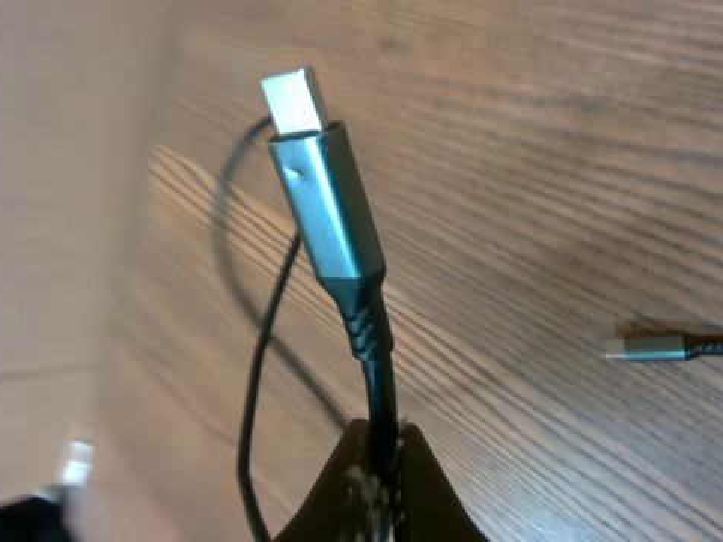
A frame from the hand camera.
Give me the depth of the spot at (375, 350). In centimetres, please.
8.6 cm
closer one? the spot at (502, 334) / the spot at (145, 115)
the spot at (502, 334)
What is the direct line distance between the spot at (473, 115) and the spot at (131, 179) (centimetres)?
30.7 cm
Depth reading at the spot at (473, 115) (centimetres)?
23.2 cm
